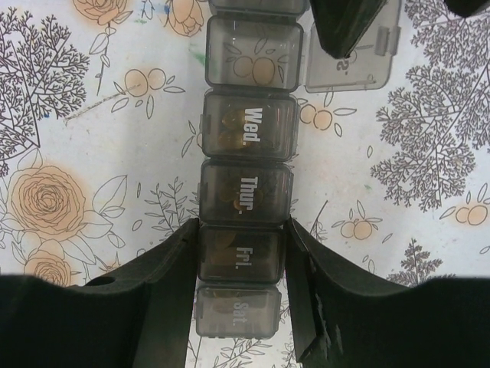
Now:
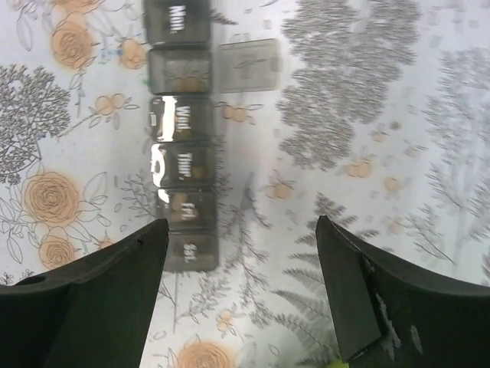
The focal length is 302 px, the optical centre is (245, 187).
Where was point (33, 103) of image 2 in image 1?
[36, 68]
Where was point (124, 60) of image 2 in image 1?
[172, 22]
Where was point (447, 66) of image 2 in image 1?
out of view
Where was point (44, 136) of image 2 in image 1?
[48, 115]
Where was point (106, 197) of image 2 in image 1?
[123, 209]
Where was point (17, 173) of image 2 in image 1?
[5, 162]
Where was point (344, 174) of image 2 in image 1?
[451, 218]
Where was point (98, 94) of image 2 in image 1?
[129, 66]
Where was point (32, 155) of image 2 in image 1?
[28, 139]
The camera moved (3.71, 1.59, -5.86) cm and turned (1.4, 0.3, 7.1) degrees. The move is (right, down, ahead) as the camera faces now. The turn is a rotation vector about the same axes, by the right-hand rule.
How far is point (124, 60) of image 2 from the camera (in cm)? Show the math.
In image 1: (172, 22)
Lens distortion: small
Without the rotation = (172, 22) rotated by (-1.4, -0.3, -7.1) degrees = (152, 41)
Shift in x = 152 − 124 = 28 px
Pixels from centre = 152 − 245 = -93 px
Depth = (focal length × move right − pixels from centre × move ahead) ÷ shift = (302 × 3.71 − (-93) × (-5.86)) ÷ 28 = (1120.42 − 544.98) ÷ 28 = 575.44 ÷ 28 = 20.6 cm
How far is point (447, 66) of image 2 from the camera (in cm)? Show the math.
In image 1: out of view, so can't triangulate
Depth by eye ≈ 20.3 cm
